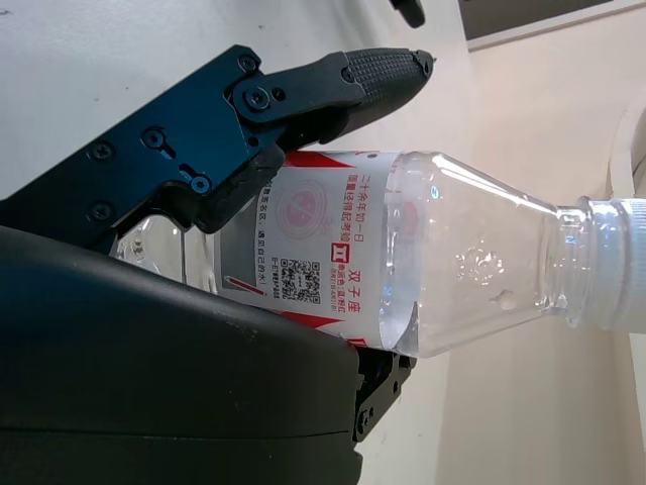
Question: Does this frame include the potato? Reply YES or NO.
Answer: NO

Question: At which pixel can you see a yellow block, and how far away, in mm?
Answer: not in the image

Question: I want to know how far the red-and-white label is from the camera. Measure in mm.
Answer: about 88 millimeters

